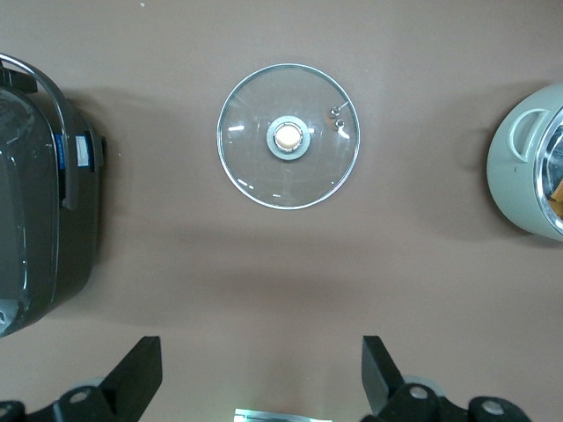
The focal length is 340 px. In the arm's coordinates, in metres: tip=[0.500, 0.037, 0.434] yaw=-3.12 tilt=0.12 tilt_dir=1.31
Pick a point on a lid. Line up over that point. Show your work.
Lid: pixel (288, 127)
Where the gripper would land: (287, 198)
Error right in the picture ≈ 0.005 m
Error up in the picture ≈ 0.117 m
Picture right, in the arm's axes = (cos(yaw), sin(yaw)) = (cos(-3.12), sin(-3.12)) = (-1.000, -0.022)
Picture up, in the arm's axes = (-sin(yaw), cos(yaw)) = (0.022, -1.000)
Move = error right * picture right + error up * picture up = 0.005 * (-1.000, -0.022) + 0.117 * (0.022, -1.000) = (-0.002, -0.117) m
Target = tip + move = (0.500, 0.037) + (-0.002, -0.117) = (0.498, -0.080) m
Distance to move = sqrt((-0.002)^2 + (-0.117)^2) = 0.117 m
Lined up before moving (within 0.02 m)? 0.117 >= 0.02, so no
